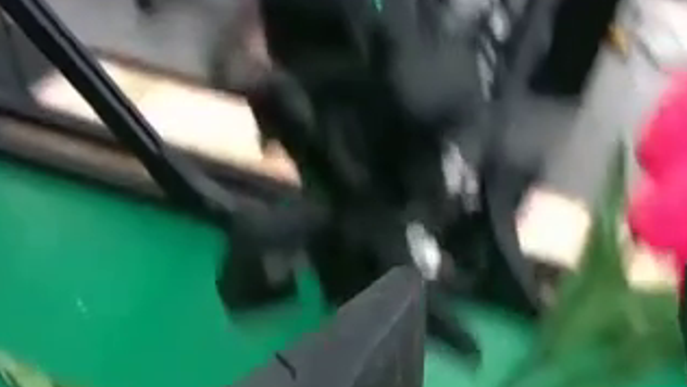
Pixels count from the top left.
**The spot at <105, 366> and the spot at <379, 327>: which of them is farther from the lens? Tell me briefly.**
The spot at <105, 366>.

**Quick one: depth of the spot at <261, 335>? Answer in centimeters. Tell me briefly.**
Depth: 57.5 centimeters.

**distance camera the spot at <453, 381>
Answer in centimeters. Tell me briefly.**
I'd say 56.3 centimeters.

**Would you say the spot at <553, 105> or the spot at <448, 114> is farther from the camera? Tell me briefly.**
The spot at <553, 105> lies farther out.

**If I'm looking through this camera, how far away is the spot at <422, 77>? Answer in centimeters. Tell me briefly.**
It's about 33.4 centimeters away.

